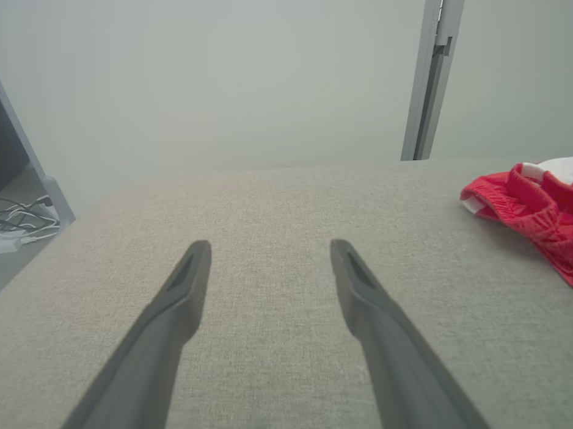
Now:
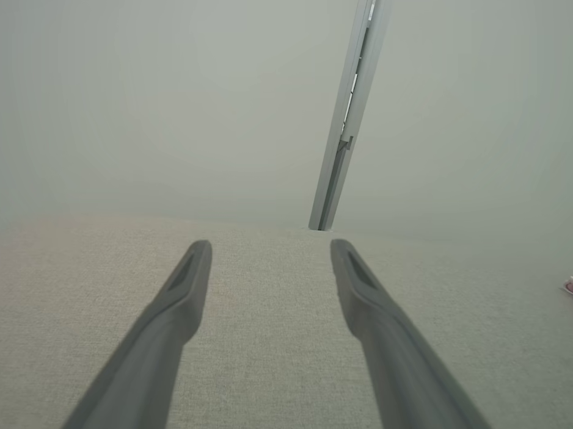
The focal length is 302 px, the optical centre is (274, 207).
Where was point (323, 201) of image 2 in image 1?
[418, 124]
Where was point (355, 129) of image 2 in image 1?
[454, 27]
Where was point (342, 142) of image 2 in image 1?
[437, 47]
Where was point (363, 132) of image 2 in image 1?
[464, 29]
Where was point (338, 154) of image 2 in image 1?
[433, 62]
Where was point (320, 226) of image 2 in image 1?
[415, 155]
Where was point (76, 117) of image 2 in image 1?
[139, 81]
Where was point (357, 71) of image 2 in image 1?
out of view
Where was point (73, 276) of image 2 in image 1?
[170, 239]
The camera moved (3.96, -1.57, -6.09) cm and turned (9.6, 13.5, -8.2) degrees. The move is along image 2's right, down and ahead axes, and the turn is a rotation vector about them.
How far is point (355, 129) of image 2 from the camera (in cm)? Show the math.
Match in image 1: (454, 27)
Lens distortion: too large to triangulate
Depth by eye ≈ 74.8 cm
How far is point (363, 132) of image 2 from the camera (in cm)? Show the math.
Match in image 1: (464, 29)
Lens distortion: too large to triangulate
Depth by eye ≈ 75.2 cm
